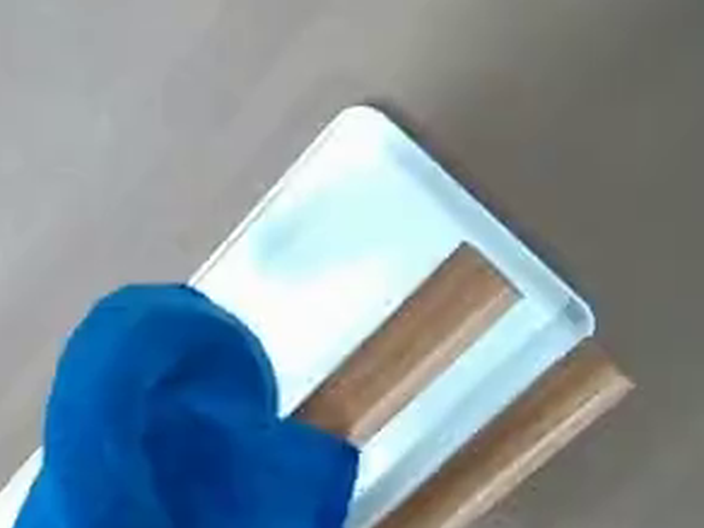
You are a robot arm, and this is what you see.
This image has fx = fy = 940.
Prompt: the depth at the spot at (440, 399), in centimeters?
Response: Depth: 31.7 centimeters.

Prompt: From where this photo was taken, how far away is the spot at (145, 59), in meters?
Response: Looks like 0.296 meters.

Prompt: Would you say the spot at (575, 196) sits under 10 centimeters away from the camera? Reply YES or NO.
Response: NO

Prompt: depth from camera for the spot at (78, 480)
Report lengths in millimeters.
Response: About 129 millimeters.

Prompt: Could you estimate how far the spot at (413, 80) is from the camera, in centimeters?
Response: It's about 29.7 centimeters away.

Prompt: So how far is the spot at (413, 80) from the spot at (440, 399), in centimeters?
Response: Around 10.3 centimeters, point to point.

